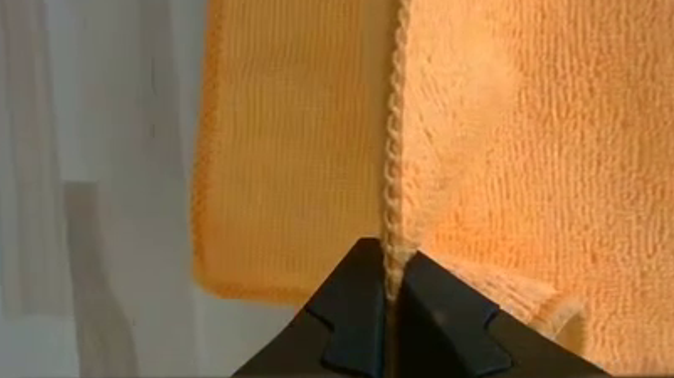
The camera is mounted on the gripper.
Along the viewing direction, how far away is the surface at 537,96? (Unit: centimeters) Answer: Roughly 13.3 cm.
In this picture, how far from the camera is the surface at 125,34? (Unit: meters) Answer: Roughly 0.173 m.
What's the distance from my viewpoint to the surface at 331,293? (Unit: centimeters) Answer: 8.1 cm from the camera.
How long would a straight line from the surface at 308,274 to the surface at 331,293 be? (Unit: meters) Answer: About 0.084 m apart.
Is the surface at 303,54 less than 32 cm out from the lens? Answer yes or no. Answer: Yes.
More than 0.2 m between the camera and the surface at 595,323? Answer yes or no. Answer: No.
